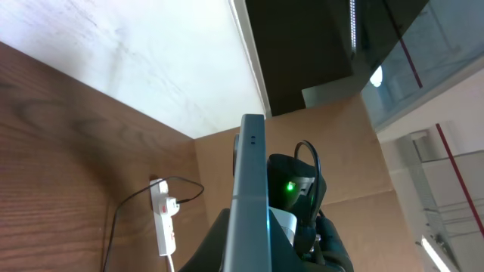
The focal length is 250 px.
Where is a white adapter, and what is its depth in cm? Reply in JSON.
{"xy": [165, 206], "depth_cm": 66.3}
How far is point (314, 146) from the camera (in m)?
1.02
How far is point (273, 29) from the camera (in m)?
0.57
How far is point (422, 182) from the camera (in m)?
2.83
